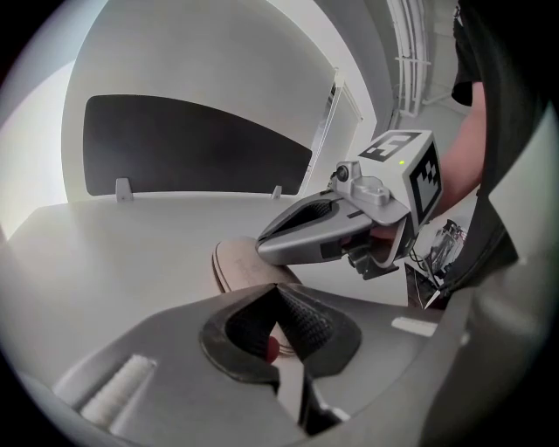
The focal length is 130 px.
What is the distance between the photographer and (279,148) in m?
0.468

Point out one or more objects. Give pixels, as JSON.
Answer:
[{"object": "glasses case", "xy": [238, 264]}]

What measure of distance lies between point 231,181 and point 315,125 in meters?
0.801

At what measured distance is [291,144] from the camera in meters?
0.490

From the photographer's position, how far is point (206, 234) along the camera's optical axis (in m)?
0.244

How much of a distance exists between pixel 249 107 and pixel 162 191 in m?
0.508

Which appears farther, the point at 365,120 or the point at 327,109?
the point at 365,120

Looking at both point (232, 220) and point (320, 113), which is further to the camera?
point (320, 113)

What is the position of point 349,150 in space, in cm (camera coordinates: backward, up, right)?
(-145.0, 90.9, 93.3)

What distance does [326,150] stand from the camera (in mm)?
1082

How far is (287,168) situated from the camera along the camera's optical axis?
1.803ft

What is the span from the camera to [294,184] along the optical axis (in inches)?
25.10

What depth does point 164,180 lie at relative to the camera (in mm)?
277

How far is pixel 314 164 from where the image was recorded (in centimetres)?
106.3

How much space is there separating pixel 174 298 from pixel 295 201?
600mm

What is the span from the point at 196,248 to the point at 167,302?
10.4cm

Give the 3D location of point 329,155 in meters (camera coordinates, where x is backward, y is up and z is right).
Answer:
(-1.162, 0.640, 0.513)

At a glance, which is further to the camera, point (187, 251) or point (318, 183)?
point (318, 183)
